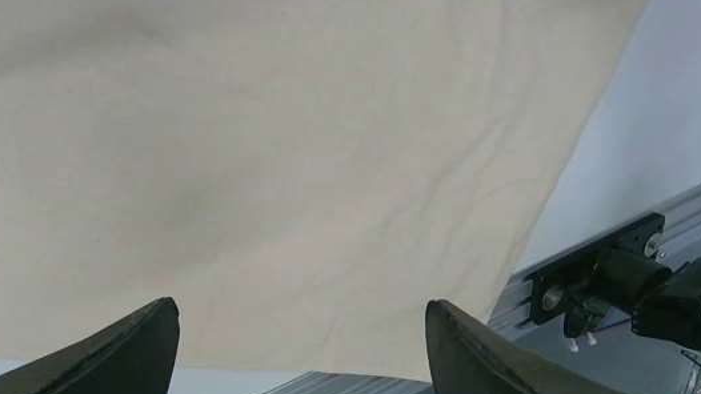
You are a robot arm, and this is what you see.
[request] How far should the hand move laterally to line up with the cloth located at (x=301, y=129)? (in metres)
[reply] left by 0.010 m
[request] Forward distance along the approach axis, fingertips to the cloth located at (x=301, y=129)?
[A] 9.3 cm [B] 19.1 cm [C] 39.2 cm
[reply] [B]
